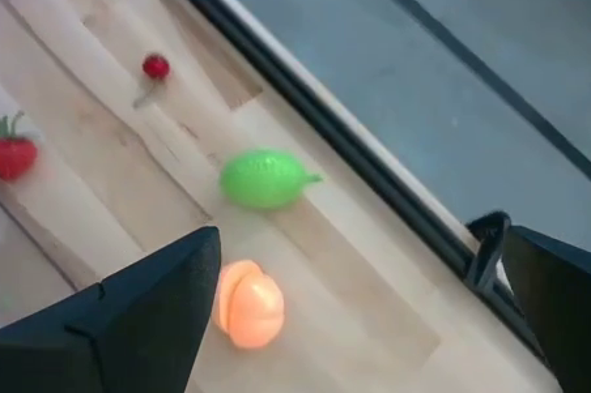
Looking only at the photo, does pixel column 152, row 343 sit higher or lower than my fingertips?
lower
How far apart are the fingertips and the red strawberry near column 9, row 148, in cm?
33.0 cm
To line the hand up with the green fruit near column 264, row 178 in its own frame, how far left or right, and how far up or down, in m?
left: 0.066 m; down: 0.068 m
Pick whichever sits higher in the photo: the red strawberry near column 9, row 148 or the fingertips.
the red strawberry near column 9, row 148
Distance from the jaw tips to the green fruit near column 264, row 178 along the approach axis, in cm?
22.0 cm
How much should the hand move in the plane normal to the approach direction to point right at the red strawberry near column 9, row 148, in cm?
left: 25.4 cm; down: 3.9 cm
